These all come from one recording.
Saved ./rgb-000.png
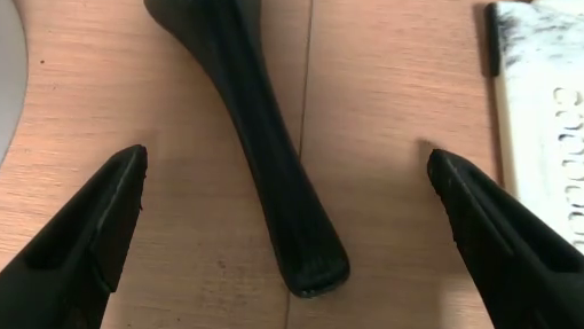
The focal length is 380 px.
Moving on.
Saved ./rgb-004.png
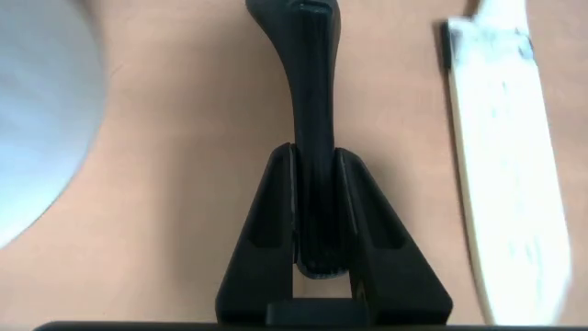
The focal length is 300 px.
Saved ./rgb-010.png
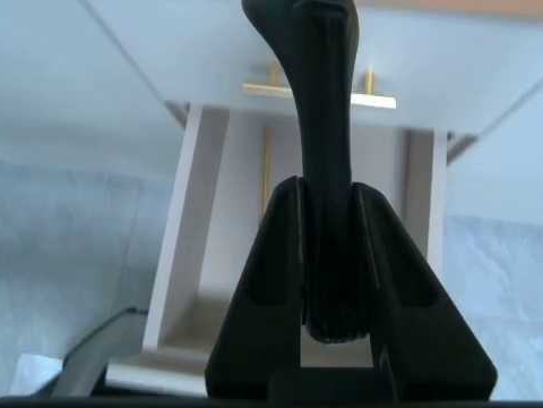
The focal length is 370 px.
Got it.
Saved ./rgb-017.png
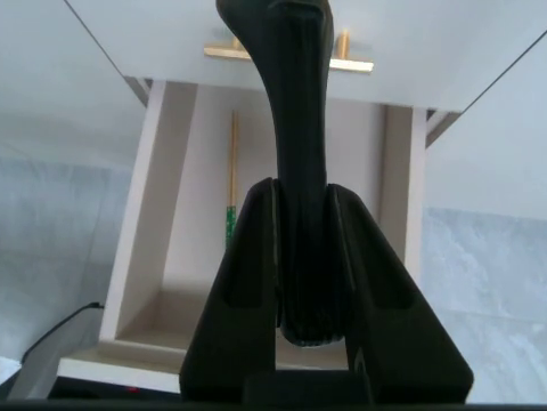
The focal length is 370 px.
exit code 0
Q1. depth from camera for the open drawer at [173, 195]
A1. 0.577 m

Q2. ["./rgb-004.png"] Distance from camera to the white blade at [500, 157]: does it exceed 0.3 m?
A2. no

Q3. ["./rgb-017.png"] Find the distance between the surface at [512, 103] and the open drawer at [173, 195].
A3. 0.465 m

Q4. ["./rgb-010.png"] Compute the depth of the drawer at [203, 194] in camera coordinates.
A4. 0.581 m

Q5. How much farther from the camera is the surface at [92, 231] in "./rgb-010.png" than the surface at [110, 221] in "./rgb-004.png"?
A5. 0.926 m

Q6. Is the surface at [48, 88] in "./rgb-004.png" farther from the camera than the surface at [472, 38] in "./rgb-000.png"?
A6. no

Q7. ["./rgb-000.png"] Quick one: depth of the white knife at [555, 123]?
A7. 0.145 m

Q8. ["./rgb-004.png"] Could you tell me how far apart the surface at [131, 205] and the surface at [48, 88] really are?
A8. 0.065 m

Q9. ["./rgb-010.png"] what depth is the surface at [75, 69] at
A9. 0.425 m

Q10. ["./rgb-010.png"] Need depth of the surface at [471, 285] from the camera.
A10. 0.910 m

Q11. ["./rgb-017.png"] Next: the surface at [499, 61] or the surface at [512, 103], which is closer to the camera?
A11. the surface at [499, 61]

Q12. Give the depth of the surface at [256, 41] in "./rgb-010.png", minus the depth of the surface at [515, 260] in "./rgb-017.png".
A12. -0.586 m

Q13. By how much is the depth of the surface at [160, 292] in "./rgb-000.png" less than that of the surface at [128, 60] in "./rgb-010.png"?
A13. 0.256 m

